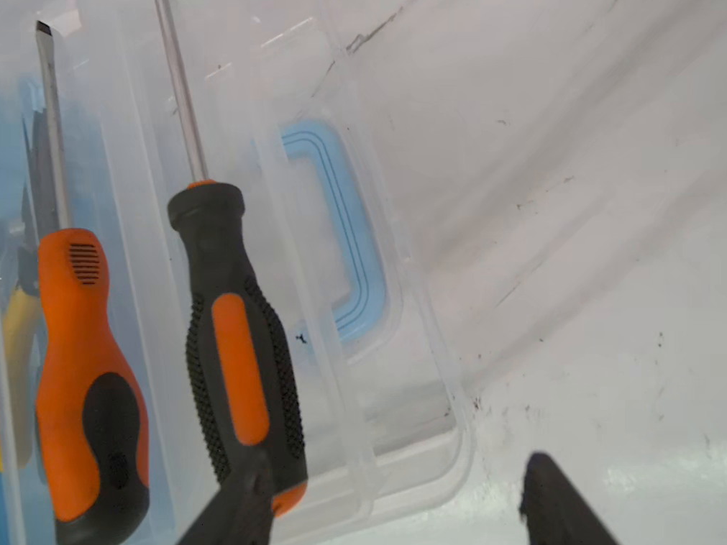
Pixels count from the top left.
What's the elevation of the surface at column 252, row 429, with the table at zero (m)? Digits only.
0.140
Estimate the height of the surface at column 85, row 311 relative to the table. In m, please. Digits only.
0.126
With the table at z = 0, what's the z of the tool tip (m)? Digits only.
0.164
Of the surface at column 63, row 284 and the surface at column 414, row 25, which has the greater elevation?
surface at column 63, row 284
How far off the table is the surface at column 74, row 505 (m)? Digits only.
0.138
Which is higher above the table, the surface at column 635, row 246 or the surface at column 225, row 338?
surface at column 225, row 338
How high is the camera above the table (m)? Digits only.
0.261
